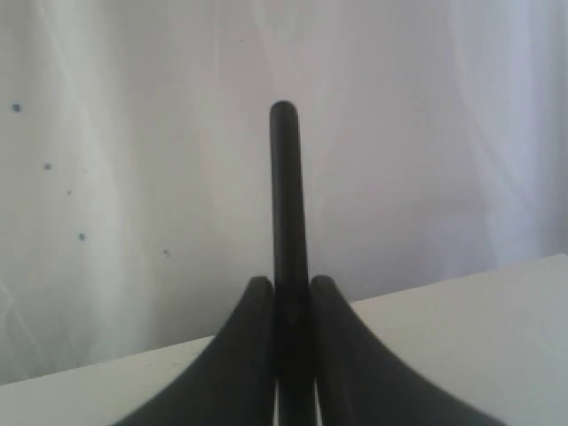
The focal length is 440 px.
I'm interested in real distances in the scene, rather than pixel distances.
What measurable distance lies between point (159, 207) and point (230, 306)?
0.18 metres

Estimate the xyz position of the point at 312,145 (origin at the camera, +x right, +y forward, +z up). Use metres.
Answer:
(0.040, 0.592, 0.066)

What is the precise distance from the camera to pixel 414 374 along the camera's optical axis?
7.3 centimetres

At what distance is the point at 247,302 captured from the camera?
10.2cm

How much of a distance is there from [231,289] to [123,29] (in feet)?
1.24

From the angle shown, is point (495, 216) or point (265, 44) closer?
point (265, 44)

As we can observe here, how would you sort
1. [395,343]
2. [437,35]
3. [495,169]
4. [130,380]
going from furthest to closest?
[495,169], [437,35], [130,380], [395,343]

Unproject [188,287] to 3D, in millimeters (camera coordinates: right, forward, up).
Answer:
(-139, 645, -137)

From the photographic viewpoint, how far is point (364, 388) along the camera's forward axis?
0.223ft

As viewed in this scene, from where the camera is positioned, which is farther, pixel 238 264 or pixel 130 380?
pixel 238 264

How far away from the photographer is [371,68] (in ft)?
1.86

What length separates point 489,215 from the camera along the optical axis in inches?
25.08

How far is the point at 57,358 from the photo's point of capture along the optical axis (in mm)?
685

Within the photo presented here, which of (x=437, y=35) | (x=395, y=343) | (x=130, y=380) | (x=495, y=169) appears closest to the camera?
(x=395, y=343)

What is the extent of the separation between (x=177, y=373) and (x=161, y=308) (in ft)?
0.50

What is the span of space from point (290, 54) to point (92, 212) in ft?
1.13

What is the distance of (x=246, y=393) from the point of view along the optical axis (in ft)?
0.22

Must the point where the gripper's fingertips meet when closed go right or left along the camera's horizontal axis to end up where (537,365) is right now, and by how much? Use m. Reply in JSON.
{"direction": "right", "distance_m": 0.234}

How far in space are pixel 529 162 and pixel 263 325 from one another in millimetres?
629

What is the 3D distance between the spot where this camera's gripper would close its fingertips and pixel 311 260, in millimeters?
531

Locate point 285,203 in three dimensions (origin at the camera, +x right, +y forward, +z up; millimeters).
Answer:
(1, 123, -3)

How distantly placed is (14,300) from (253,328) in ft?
2.28

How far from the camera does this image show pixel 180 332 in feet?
2.19

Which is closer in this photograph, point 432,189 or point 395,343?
point 395,343

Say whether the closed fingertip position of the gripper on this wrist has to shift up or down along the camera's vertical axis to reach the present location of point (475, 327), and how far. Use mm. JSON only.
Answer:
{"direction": "down", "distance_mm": 110}

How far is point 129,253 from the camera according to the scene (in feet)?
2.05

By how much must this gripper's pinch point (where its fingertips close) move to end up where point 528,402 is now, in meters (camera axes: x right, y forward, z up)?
(0.207, 0.254, -0.143)
